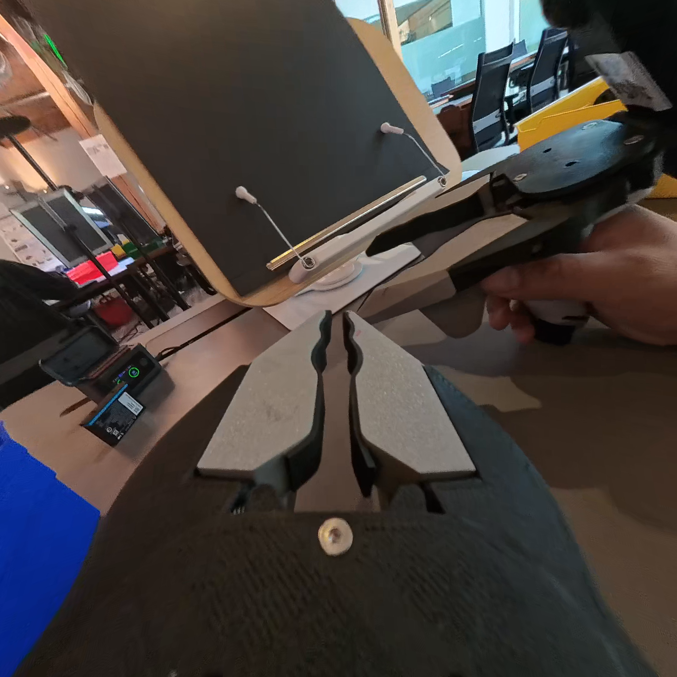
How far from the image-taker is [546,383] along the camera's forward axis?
187 millimetres

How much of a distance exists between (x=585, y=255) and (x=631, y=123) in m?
0.06

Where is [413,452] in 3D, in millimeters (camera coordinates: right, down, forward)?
(18, 27, 68)

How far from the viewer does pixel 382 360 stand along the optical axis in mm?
97

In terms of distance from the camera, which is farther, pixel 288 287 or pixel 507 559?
pixel 288 287

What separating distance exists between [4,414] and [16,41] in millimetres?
4463

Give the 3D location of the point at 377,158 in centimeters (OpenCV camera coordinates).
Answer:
(4.3, -19.8, 31.3)

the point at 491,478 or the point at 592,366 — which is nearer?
the point at 491,478

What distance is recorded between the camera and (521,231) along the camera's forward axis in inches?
5.02

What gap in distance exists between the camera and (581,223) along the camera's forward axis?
0.12 metres

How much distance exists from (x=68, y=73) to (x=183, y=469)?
6.64m

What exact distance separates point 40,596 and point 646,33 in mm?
384

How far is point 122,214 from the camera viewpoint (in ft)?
4.64

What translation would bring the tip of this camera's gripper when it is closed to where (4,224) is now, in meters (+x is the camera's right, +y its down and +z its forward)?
(-2.359, -0.789, 1.855)

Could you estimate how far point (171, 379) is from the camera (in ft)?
1.22

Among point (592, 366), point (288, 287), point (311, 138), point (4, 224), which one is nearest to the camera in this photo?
point (592, 366)

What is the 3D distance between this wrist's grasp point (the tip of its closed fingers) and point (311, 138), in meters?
0.24

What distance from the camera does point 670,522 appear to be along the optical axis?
11.9 centimetres

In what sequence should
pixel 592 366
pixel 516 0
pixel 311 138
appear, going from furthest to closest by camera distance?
pixel 516 0, pixel 311 138, pixel 592 366

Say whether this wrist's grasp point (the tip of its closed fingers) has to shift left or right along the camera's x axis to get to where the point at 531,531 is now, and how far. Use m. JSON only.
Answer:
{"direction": "right", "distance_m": 0.037}

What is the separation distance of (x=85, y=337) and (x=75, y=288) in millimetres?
1299

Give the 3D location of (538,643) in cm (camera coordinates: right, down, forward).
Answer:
(2.7, 4.2, 3.9)

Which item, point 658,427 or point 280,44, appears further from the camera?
point 280,44

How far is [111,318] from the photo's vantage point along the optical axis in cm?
304.2

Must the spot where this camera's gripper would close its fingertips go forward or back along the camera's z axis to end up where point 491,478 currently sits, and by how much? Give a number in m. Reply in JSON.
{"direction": "back", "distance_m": 0.090}

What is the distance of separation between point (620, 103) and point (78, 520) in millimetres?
595

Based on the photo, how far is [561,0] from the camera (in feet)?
0.35
